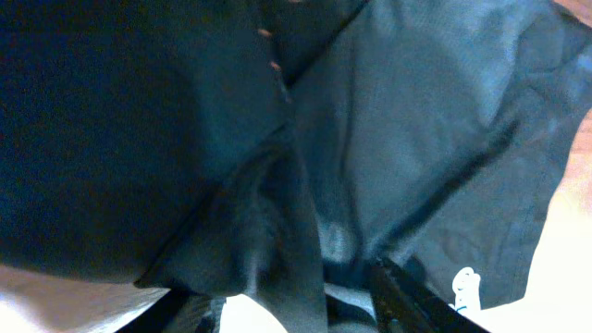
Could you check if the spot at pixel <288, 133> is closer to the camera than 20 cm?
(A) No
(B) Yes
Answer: B
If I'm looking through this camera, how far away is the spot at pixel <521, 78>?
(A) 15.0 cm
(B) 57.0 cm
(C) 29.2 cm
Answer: A
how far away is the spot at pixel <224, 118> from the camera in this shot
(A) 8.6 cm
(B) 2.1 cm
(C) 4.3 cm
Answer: A
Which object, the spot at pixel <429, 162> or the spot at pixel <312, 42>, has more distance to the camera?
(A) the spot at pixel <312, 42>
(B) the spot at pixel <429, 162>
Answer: B
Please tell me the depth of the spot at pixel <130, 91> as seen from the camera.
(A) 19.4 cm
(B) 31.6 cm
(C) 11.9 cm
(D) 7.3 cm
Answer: D
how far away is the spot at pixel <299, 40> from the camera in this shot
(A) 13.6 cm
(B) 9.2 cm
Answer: B
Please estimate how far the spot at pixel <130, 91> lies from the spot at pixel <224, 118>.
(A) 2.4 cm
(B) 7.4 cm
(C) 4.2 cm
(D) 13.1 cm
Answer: A
